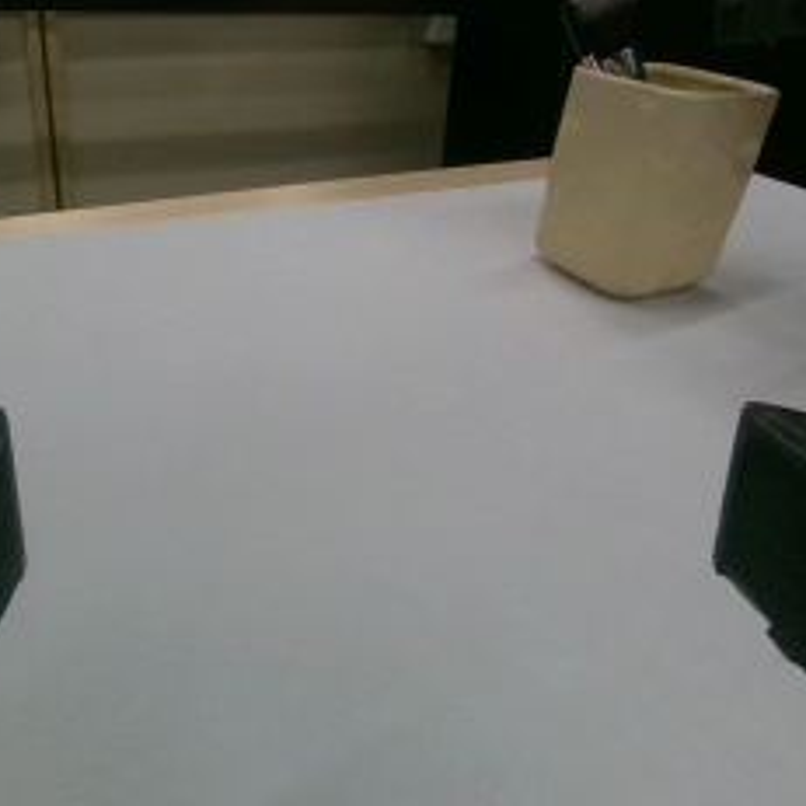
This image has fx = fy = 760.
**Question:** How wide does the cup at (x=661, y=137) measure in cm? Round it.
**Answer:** 10 centimeters

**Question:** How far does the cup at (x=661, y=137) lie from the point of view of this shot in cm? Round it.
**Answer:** 36 centimeters

